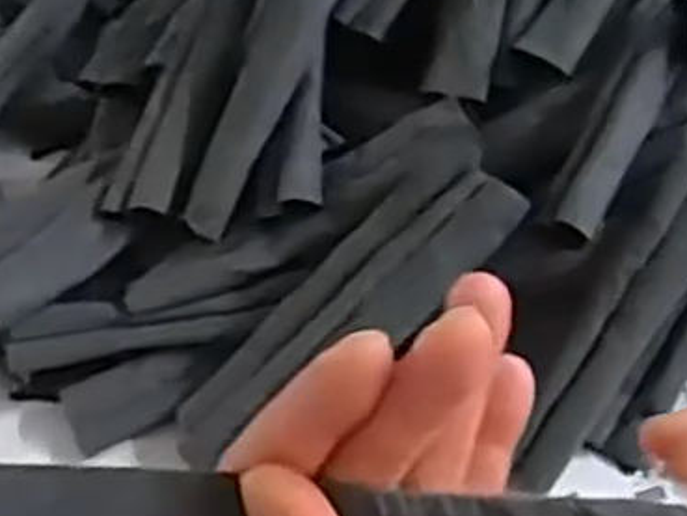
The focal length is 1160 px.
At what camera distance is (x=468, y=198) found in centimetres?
53.4

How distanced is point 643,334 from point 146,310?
0.776 ft

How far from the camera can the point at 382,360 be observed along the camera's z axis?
23.5 centimetres

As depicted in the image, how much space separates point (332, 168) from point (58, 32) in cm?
26.9

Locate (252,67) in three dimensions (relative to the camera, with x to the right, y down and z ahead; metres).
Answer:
(-0.045, -0.100, 0.618)

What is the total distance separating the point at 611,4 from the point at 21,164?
0.358 meters

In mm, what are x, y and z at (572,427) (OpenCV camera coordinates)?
(106, 78, 528)

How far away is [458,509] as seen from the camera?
256 millimetres

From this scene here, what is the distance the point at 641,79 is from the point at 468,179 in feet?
0.331

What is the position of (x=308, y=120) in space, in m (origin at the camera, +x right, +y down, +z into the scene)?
(-0.016, -0.071, 0.602)

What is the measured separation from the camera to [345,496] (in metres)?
0.251

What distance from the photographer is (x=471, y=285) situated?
26.3cm

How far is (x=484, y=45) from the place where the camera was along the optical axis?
590 mm

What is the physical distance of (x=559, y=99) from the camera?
567 mm

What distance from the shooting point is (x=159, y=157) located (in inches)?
24.02

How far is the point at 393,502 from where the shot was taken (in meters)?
0.254

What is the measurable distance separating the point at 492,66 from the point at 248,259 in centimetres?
15.5
